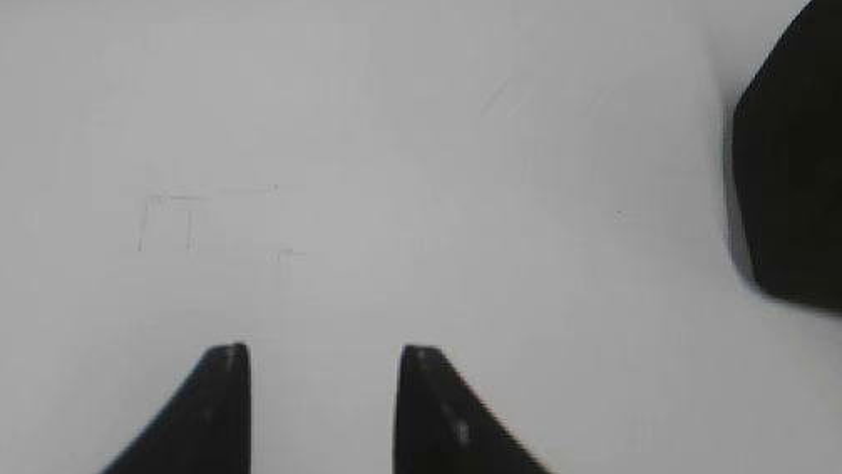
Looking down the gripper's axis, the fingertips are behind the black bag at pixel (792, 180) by 26 centimetres.
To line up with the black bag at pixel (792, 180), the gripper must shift right.
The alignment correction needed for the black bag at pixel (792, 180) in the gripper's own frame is 22 centimetres to the right and 6 centimetres down.
